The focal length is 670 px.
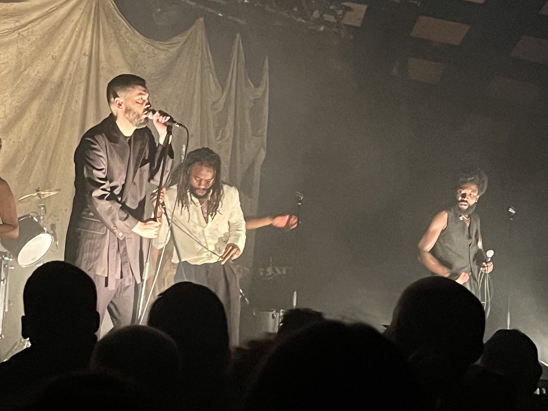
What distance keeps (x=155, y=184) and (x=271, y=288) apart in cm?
191

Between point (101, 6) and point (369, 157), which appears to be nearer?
point (101, 6)

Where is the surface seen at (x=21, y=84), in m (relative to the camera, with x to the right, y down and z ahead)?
(-2.71, -1.30, 7.19)

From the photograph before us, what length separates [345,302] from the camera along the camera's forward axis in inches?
346

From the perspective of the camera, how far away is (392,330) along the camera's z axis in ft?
5.66

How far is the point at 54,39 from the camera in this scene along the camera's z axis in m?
7.34

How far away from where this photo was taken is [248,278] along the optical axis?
8086mm

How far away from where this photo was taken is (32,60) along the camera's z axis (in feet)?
23.8

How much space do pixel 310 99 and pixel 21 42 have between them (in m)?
3.65

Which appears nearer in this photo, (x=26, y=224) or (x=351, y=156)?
(x=26, y=224)

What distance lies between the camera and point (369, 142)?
9.20 metres

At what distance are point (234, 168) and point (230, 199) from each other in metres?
0.40

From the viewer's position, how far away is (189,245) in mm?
7844

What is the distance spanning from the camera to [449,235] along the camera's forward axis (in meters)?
9.17

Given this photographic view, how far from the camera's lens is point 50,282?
2.23 m

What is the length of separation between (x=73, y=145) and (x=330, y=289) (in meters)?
3.69

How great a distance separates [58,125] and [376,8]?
4461 mm

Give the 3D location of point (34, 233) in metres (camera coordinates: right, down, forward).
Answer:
(-2.44, 0.29, 6.83)

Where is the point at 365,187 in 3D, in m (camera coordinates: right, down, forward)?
(1.24, -0.24, 9.13)

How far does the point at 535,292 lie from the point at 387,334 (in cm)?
861
